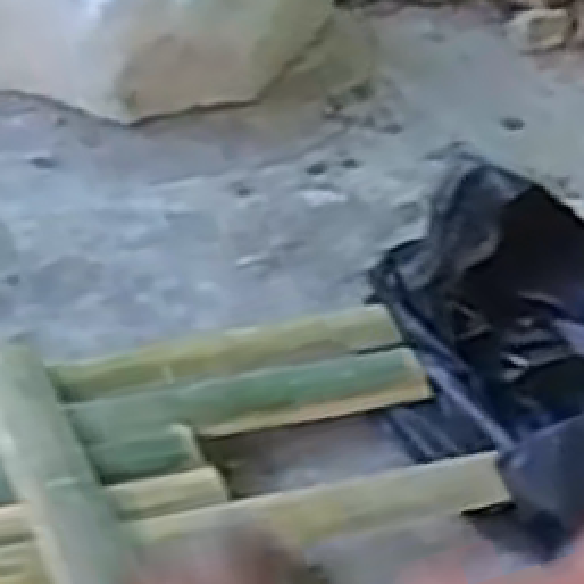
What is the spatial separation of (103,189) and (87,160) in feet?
0.145

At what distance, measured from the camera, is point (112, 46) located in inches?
37.97

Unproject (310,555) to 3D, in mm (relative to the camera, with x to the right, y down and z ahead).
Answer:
(8, 119, 654)

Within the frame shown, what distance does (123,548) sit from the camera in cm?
61.9

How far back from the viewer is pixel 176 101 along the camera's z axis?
102.6 centimetres

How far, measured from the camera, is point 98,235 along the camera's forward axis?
2.962 ft

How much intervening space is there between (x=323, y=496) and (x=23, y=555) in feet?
0.450

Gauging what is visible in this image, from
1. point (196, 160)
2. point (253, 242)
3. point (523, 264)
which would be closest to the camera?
point (523, 264)

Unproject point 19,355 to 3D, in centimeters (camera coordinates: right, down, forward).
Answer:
(-13.4, 3.2, 72.0)

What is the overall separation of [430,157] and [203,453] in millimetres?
353

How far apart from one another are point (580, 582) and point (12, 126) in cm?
76.1

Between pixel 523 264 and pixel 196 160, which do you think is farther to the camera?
pixel 196 160

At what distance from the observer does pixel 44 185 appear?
95.5 centimetres

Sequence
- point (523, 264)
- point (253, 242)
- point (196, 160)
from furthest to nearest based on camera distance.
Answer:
point (196, 160) > point (253, 242) > point (523, 264)

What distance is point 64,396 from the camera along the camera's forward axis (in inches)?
28.47

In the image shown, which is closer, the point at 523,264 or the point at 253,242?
the point at 523,264

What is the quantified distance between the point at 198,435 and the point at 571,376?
19.2 centimetres

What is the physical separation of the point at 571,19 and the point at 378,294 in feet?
1.332

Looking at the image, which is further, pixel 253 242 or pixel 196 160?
pixel 196 160

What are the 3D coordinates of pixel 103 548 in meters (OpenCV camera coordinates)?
(-0.080, 0.109, 0.613)

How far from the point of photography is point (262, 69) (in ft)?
3.320

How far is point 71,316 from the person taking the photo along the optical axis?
2.725 ft

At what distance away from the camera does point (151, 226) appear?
2.991ft
